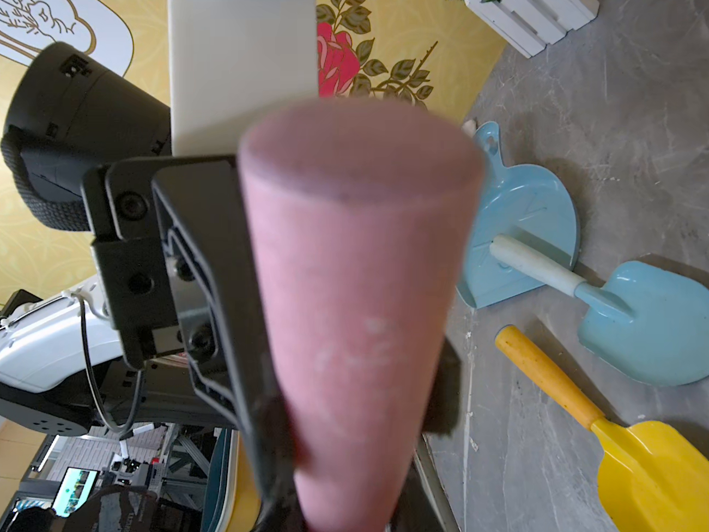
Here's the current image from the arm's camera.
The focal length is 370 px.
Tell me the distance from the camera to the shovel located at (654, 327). 264 mm
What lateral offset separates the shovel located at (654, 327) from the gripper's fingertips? right 221 mm
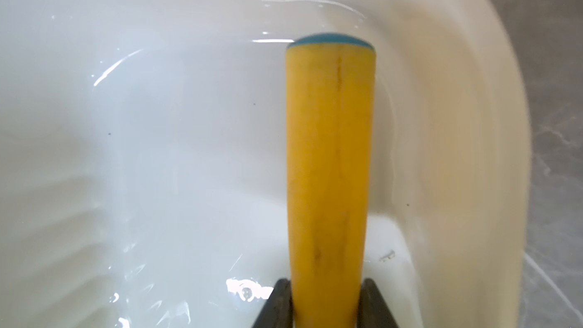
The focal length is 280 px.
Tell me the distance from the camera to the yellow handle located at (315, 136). 71 mm
